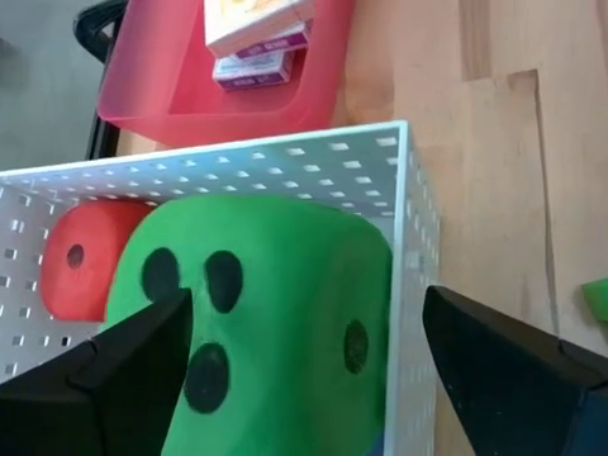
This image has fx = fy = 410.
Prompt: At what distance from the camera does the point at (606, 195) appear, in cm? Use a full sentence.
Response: The camera sees the point at (606, 195) at a depth of 23.4 cm.

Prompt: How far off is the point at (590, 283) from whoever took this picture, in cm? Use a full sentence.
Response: The point at (590, 283) lies at roughly 21.6 cm from the camera.

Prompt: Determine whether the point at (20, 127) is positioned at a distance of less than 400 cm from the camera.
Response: yes

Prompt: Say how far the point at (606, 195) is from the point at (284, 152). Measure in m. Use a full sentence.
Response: From the point at (606, 195) to the point at (284, 152) it is 0.179 m.

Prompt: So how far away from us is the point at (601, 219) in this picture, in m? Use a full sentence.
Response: Seen from the camera, the point at (601, 219) lies at a depth of 0.231 m.

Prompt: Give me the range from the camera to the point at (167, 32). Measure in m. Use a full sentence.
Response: In camera coordinates, the point at (167, 32) has a depth of 0.382 m.

